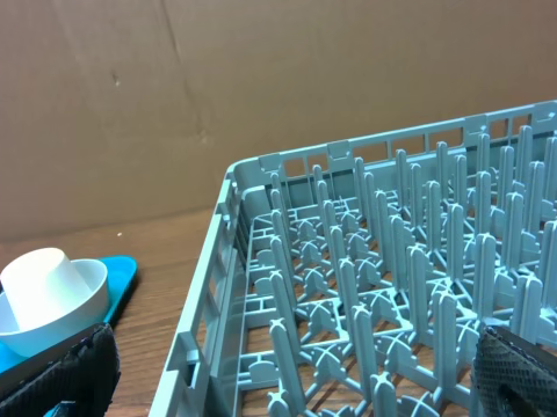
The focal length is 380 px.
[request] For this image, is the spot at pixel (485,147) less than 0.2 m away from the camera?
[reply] No.
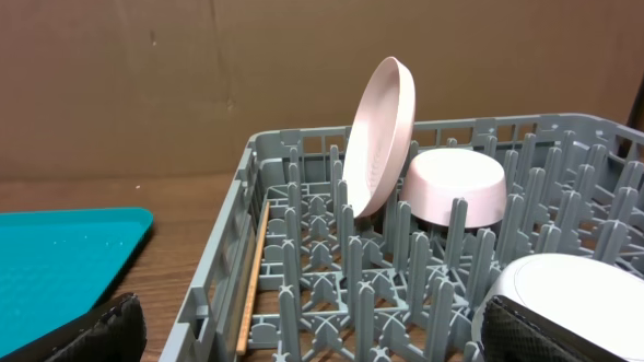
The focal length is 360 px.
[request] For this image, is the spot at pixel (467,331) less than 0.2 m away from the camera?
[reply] No.
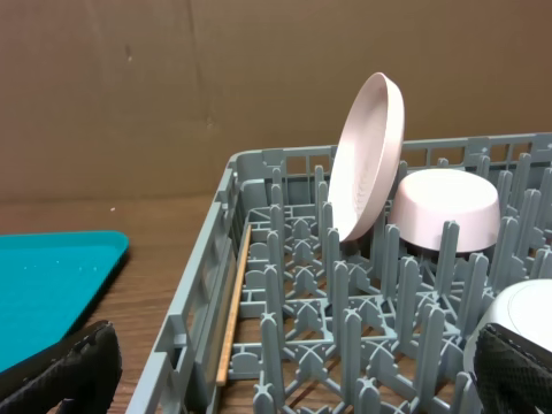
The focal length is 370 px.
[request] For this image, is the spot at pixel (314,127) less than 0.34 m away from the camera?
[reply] No.
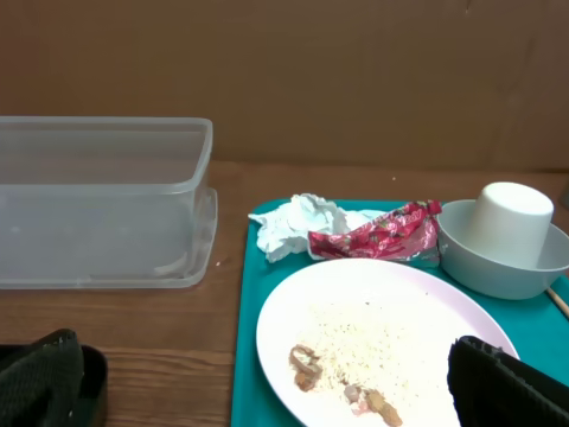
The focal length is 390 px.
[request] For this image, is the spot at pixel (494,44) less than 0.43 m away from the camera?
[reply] No.
